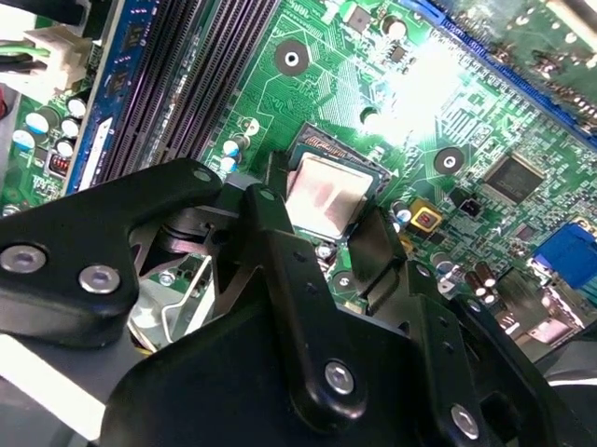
Seen from the camera, the surface at 106,308 lies at a depth of 0.062 m.
The cpu located at 328,192 and the surface at 323,291 sit about 0.074 m from each other.
Of the cpu located at 328,192 and the surface at 323,291, the more distant from the viewpoint is the cpu located at 328,192.
The picture puts the surface at 90,194 at a depth of 0.082 m.
The surface at 451,74 appears at a camera distance of 0.133 m.
The picture puts the surface at 164,412 at a depth of 0.053 m.
Seen from the camera, the surface at 555,173 lies at a depth of 0.154 m.
From the lens, the surface at 274,196 is about 0.119 m away.
